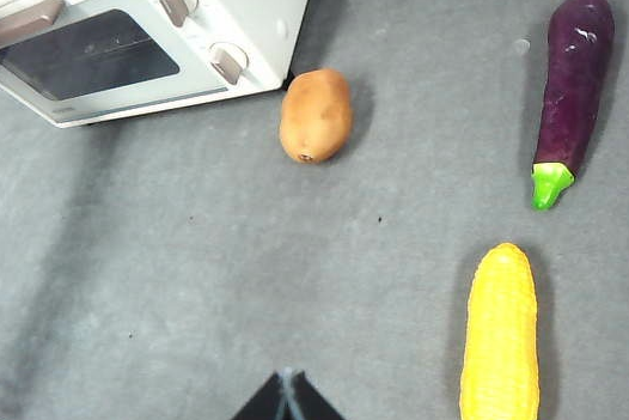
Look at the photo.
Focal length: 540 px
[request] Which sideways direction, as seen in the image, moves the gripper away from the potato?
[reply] left
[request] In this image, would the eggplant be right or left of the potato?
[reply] right
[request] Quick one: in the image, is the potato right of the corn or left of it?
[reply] left
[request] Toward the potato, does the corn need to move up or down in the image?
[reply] up
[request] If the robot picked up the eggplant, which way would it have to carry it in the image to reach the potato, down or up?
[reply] down
